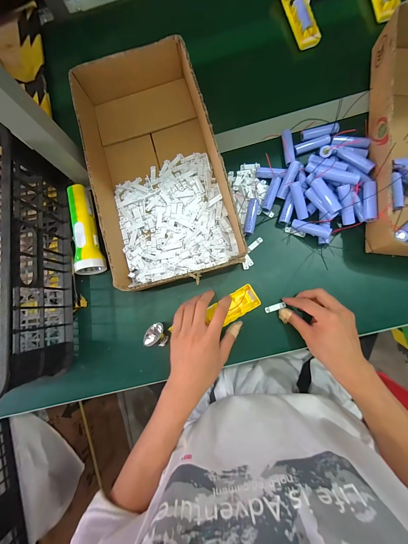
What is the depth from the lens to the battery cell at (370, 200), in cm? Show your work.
Edge pixels: (368, 180), (370, 221)
Physical size across the line of sight ≈ 6.8 cm
Size in pixels = √((370 − 368)² + (221 − 180)²) = 41 px
Focal length ≈ 230 px
Distance = focal length × physical size ÷ size in pixels = 230 × 6.8 ÷ 41 = 38.1 cm
